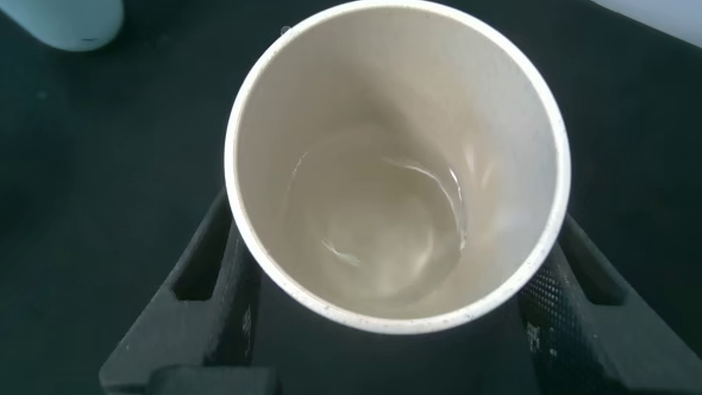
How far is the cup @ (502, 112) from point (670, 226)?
24 centimetres.
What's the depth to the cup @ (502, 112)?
10 centimetres.
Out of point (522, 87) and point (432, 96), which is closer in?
Point (522, 87).
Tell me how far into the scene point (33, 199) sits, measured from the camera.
26 centimetres.
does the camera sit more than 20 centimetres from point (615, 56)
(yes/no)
Yes.
